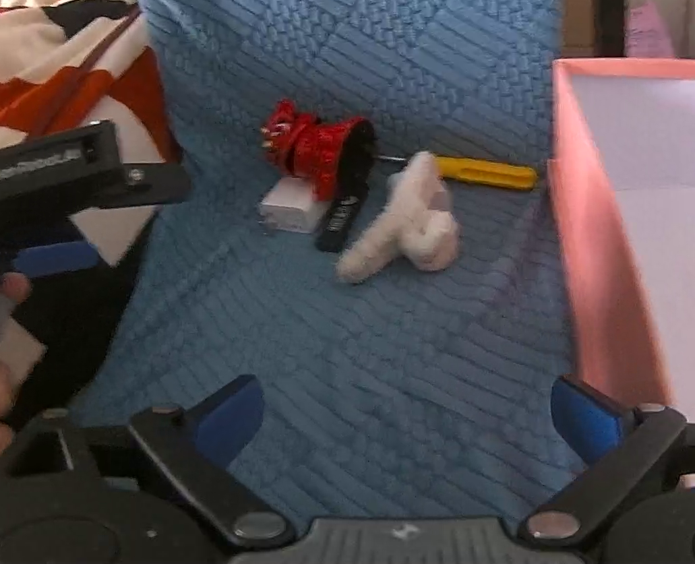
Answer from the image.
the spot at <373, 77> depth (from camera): 375 mm
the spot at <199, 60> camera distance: 389 mm
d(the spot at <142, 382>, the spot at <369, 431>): 175 mm
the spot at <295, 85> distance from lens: 396 mm
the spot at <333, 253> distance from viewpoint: 386 mm
